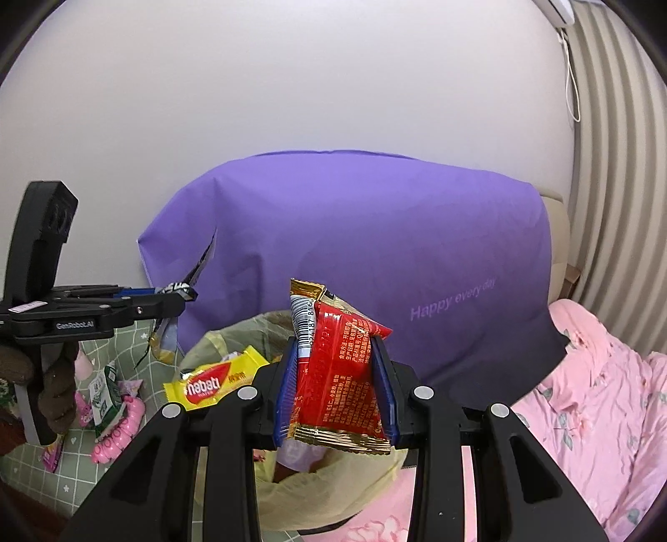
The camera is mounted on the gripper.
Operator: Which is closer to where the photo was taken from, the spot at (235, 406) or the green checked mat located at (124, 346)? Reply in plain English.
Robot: In this photo, of the spot at (235, 406) and the green checked mat located at (124, 346), the one closer to the camera is the spot at (235, 406).
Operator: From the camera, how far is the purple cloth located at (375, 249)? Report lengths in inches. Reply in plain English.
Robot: The camera sees the purple cloth located at (375, 249) at a depth of 14.5 inches.
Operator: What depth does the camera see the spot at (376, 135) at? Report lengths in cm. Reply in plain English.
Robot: The camera sees the spot at (376, 135) at a depth of 42.4 centimeters.
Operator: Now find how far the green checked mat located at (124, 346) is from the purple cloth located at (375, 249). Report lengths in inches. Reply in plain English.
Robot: The purple cloth located at (375, 249) and the green checked mat located at (124, 346) are 17.7 inches apart.
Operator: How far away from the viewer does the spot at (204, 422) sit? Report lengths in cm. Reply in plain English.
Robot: Seen from the camera, the spot at (204, 422) lies at a depth of 6.2 centimeters.
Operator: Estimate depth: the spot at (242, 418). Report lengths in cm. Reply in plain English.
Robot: The spot at (242, 418) has a depth from the camera of 6.2 centimeters.
